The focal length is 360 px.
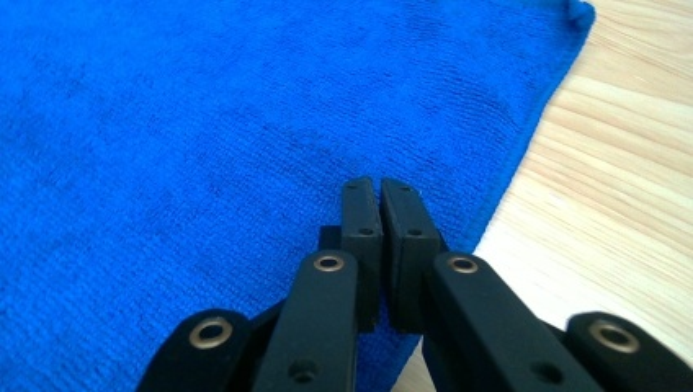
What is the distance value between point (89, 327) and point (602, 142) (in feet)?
0.61

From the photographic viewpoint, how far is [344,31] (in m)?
0.17

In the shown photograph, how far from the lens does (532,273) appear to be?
11.9 centimetres

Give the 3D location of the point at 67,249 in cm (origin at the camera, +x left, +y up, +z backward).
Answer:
(9.5, -1.8, -12.1)

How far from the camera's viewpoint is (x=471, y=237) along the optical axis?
11.0 centimetres

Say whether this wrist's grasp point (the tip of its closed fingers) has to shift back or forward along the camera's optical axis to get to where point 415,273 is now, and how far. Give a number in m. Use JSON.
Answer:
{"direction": "back", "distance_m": 0.035}

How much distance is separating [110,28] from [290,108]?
0.379 ft

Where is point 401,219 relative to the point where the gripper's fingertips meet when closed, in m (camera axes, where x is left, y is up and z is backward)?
(-0.004, 0.001, 0.030)

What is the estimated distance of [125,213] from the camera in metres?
0.13

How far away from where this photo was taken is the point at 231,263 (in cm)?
11.3

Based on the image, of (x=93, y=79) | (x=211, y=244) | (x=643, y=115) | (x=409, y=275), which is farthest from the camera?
(x=93, y=79)

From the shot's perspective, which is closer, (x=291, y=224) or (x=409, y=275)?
(x=409, y=275)

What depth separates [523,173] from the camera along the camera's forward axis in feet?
0.42

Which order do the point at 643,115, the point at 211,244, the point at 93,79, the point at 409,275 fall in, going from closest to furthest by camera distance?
the point at 409,275
the point at 211,244
the point at 643,115
the point at 93,79

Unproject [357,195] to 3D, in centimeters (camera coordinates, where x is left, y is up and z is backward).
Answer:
(-0.3, 0.0, -9.5)

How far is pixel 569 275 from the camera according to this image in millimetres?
118

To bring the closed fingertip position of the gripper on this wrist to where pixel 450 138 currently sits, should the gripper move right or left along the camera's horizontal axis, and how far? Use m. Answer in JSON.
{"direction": "right", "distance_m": 0.030}

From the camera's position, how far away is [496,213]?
0.395ft

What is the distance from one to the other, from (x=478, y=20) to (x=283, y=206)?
0.440 ft

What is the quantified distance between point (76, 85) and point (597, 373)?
0.715 feet

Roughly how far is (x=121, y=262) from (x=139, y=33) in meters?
0.13

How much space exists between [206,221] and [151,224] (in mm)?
21

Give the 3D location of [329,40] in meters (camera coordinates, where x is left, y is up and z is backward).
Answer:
(0.008, 0.075, -0.171)

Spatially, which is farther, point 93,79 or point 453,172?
point 93,79

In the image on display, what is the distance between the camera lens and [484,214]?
4.44 inches

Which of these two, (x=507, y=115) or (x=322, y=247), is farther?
(x=507, y=115)

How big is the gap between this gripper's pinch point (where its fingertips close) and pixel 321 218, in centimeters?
1.9
